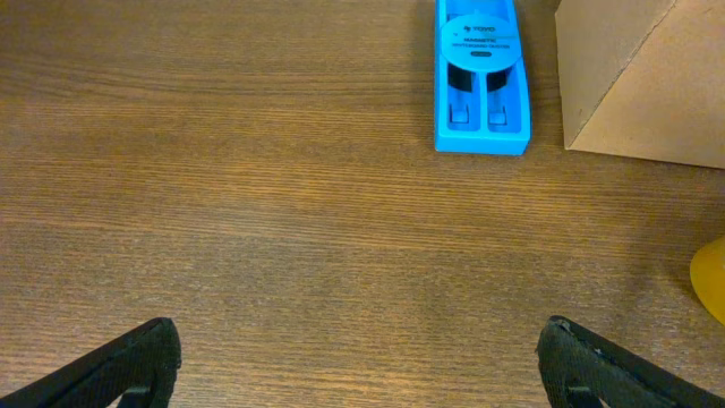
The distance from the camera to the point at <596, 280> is 18.7cm.
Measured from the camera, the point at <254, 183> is 22.5cm away.
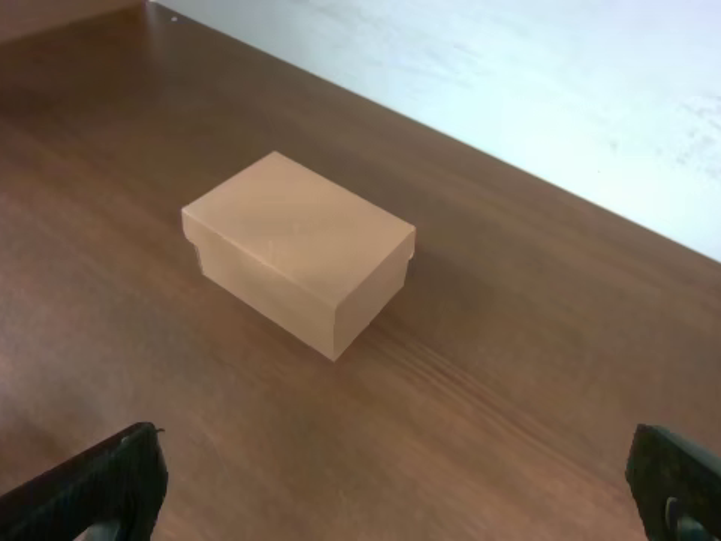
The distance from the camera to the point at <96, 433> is 45.4cm.
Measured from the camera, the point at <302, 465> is 44.5cm away.
